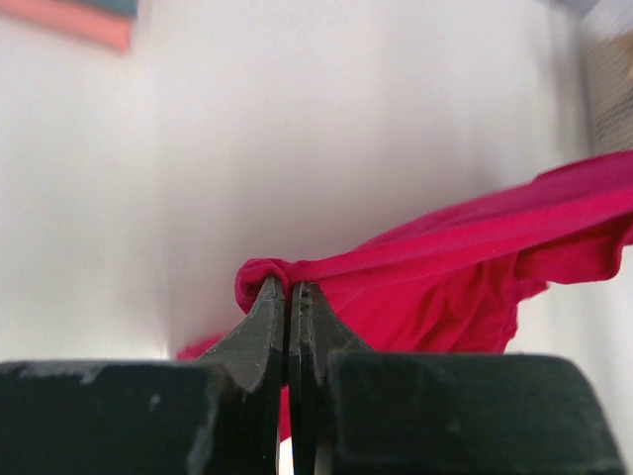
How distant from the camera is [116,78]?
1.156 feet

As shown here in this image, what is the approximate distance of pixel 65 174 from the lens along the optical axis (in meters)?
0.32

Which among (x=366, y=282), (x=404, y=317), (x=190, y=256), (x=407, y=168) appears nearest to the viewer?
(x=366, y=282)

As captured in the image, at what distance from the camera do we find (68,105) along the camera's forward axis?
1.089ft

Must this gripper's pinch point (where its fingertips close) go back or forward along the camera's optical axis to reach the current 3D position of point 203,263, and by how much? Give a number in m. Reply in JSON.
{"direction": "forward", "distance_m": 0.211}

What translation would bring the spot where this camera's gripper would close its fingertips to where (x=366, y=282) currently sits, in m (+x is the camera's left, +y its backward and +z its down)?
(-0.031, -0.048, 0.002)

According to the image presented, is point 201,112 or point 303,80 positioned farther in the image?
point 303,80

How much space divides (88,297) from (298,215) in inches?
7.58

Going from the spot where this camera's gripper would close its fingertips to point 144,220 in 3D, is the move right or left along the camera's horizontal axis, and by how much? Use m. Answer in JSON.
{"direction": "left", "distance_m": 0.133}

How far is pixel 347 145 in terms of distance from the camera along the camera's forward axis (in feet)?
1.47

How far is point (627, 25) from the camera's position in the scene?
58.9cm

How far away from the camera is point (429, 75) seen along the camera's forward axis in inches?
20.49

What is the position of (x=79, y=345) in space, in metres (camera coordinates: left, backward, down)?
(0.176, -0.309, 0.080)

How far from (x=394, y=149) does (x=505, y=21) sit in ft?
1.00

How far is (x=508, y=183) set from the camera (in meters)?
0.55

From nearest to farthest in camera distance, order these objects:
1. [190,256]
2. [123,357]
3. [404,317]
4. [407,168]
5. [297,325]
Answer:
[297,325]
[123,357]
[190,256]
[404,317]
[407,168]

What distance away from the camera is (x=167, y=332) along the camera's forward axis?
33.8 centimetres

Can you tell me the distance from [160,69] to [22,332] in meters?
0.24

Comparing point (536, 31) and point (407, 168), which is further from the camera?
point (536, 31)

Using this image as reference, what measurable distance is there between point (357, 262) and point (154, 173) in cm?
23.6

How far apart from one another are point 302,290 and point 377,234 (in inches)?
12.77

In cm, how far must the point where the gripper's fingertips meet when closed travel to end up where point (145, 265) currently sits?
23.0

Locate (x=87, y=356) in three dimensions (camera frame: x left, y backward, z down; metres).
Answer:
(0.171, -0.310, 0.089)

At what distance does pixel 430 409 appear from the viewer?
1.25 inches

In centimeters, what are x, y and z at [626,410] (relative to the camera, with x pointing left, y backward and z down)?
(-41.8, -58.3, 23.3)

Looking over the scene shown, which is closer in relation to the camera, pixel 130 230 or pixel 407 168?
pixel 130 230

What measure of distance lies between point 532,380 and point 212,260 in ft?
1.14
